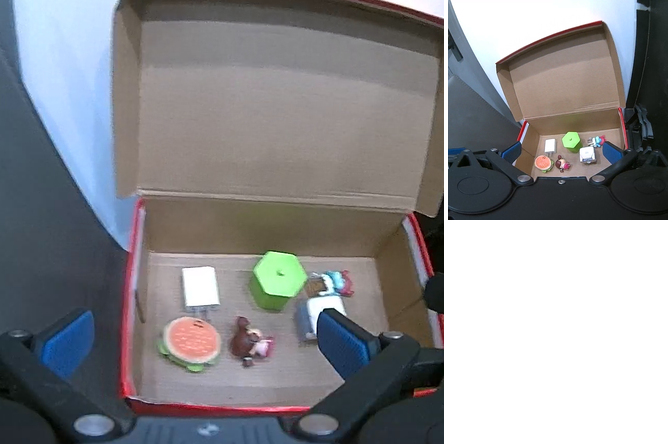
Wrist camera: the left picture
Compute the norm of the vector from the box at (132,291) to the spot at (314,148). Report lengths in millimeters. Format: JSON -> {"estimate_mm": 221}
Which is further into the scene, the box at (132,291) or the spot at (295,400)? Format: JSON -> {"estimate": "spot at (295,400)"}
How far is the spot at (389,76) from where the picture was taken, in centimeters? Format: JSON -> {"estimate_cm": 32.4}
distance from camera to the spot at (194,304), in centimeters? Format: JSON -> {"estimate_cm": 42.3}
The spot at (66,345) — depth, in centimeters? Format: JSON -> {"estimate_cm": 11.1}
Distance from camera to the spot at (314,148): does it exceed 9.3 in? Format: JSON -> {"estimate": true}
